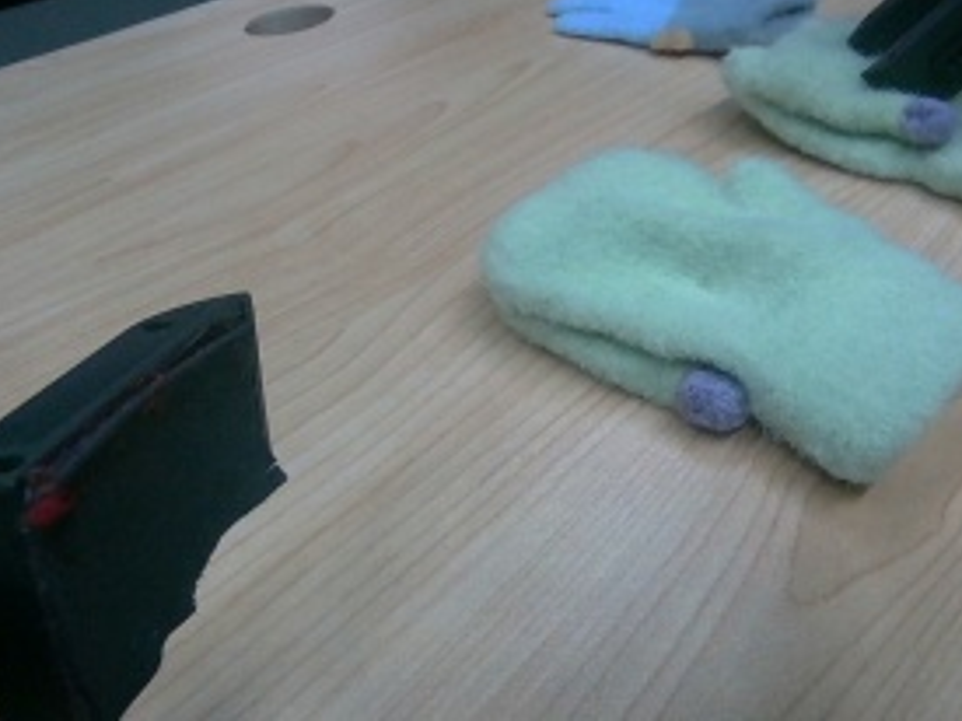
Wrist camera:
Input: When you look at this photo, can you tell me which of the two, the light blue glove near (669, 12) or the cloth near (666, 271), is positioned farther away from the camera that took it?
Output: light blue glove
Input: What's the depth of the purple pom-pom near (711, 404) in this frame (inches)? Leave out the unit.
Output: 6.3
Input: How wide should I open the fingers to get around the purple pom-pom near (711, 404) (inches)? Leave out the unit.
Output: 0.6
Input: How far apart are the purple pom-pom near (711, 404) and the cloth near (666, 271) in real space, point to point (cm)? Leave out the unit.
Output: 3.6
